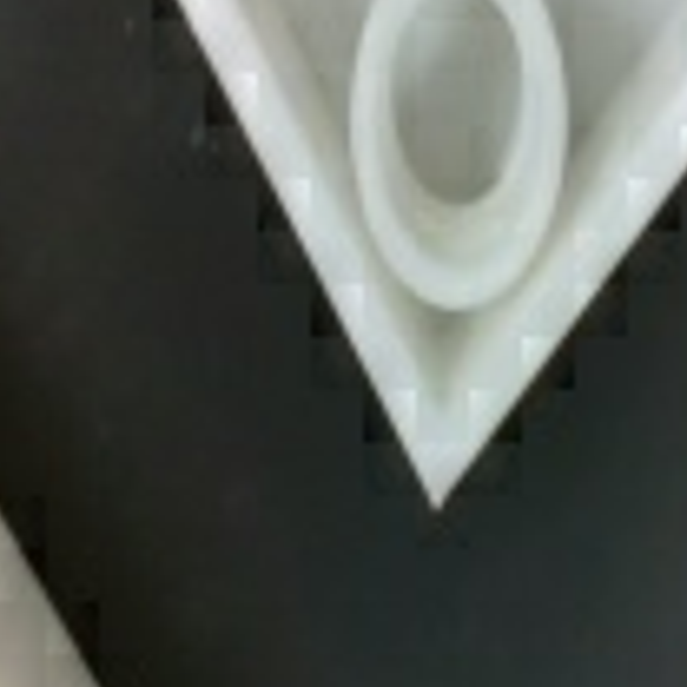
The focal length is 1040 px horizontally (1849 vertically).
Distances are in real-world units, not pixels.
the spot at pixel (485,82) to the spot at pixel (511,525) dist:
47mm
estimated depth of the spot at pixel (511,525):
193mm
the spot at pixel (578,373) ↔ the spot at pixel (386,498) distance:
38mm
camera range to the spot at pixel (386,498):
194mm
